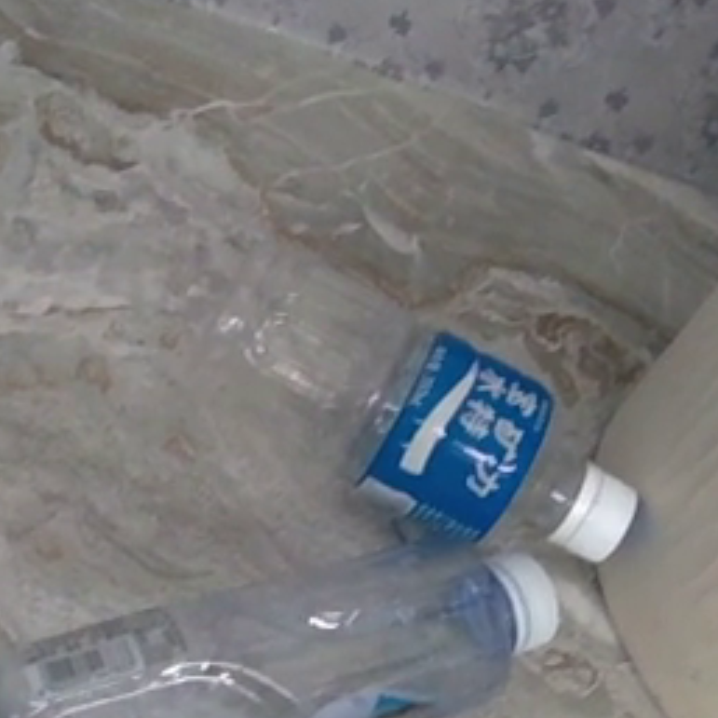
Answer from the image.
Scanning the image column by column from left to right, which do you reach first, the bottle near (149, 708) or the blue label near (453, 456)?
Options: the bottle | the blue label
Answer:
the bottle
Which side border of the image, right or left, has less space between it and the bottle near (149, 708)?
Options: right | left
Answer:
left
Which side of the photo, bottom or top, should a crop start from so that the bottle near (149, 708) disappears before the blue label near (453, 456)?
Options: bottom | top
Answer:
bottom
